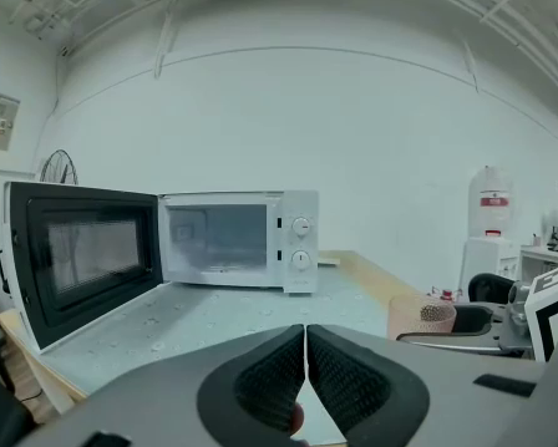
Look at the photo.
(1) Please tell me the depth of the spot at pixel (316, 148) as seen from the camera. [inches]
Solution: around 42.0 inches
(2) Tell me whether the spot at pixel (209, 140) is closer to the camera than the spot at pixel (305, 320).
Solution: no
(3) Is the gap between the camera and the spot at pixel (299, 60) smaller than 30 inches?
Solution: no
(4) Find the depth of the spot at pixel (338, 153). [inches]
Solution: around 41.5 inches
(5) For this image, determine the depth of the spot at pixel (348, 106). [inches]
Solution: around 40.9 inches
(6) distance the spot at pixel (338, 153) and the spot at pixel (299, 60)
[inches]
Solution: around 28.8 inches
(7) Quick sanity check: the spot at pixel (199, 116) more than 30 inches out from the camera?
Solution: yes
